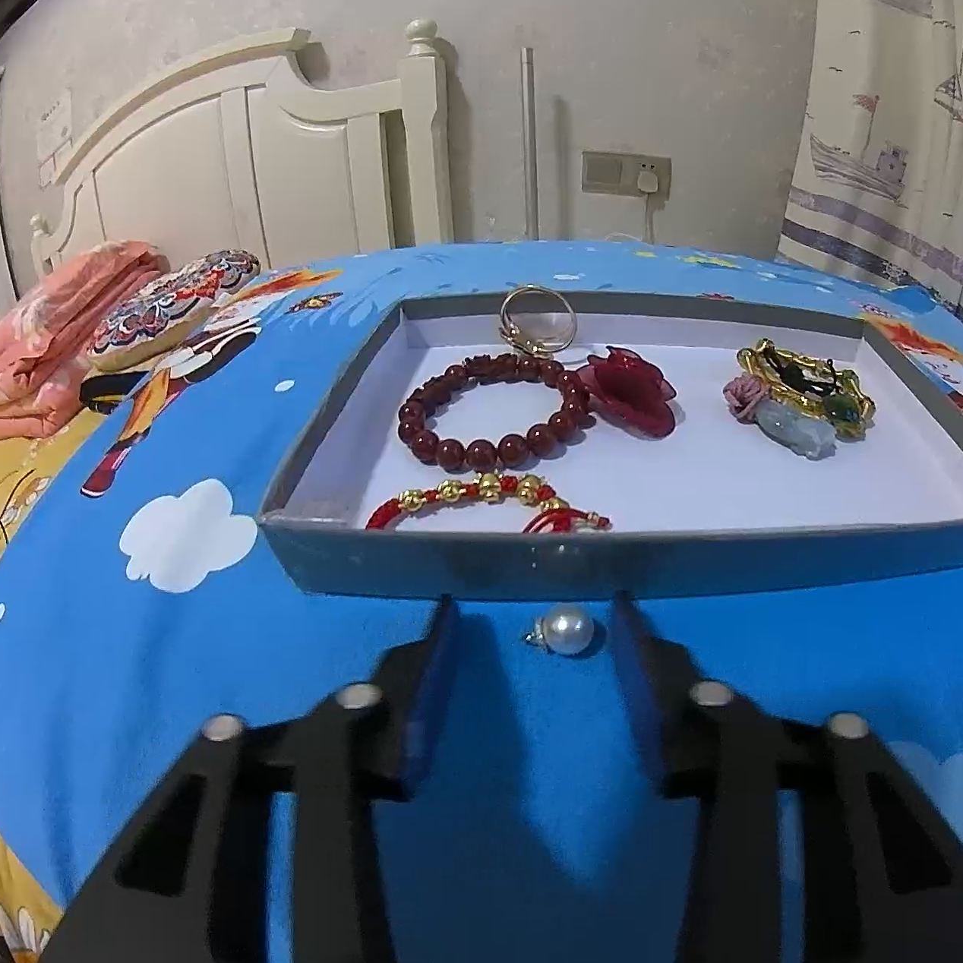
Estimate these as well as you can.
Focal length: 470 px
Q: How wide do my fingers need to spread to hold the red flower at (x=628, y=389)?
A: 4.0 cm
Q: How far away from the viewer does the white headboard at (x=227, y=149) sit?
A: 65.5 cm
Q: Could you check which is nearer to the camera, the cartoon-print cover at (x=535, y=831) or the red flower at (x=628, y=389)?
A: the cartoon-print cover
